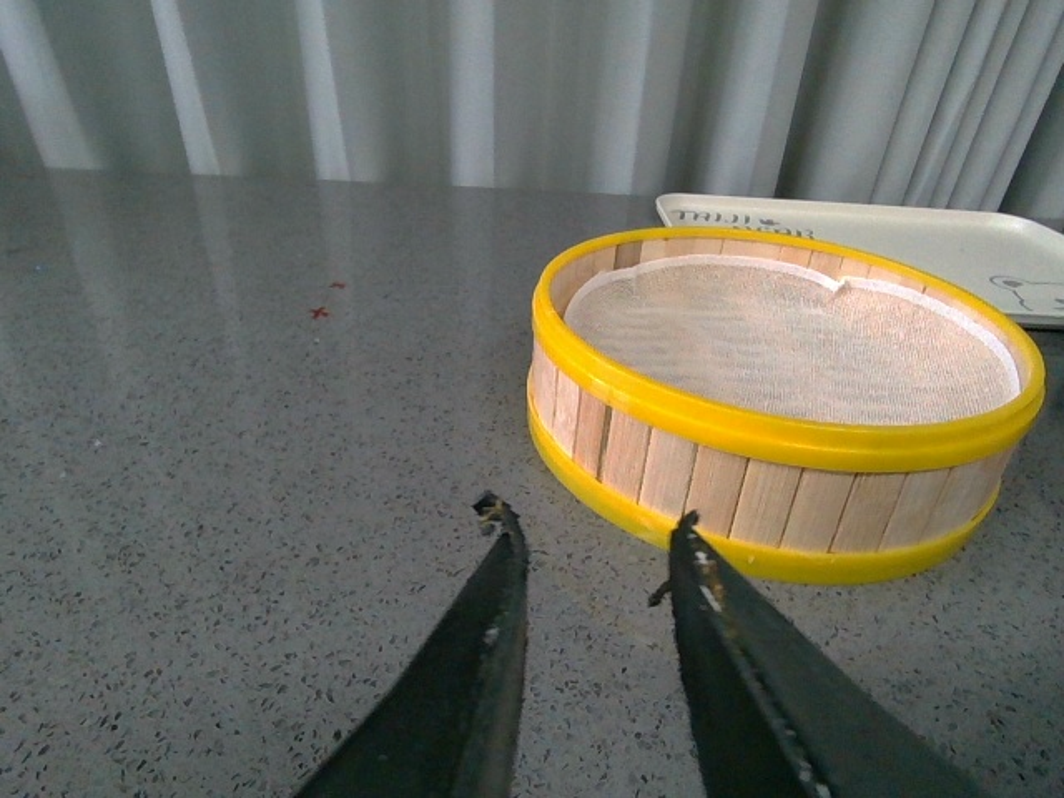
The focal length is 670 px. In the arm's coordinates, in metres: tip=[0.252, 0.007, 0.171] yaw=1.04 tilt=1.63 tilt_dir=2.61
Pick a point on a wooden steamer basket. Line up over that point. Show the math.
Wooden steamer basket: pixel (803, 499)
Spot straight below the gripper: below the picture
Error right in the picture ≈ 0.083 m
Error up in the picture ≈ 0.101 m
Picture right, in the arm's axes = (cos(yaw), sin(yaw)) = (cos(1.04), sin(1.04)) = (0.506, 0.862)
Picture up, in the arm's axes = (-sin(yaw), cos(yaw)) = (-0.862, 0.506)
Move = error right × picture right + error up × picture up = 0.083 × (0.506, 0.862) + 0.101 × (-0.862, 0.506) = (-0.045, 0.123) m
Goal = tip + move = (0.252, 0.007) + (-0.045, 0.123) = (0.207, 0.130) m
Length of the move = √((-0.045)² + 0.123²) = 0.131 m
Lined up before the move (within 0.02 m)? 0.131 ≥ 0.02, so no
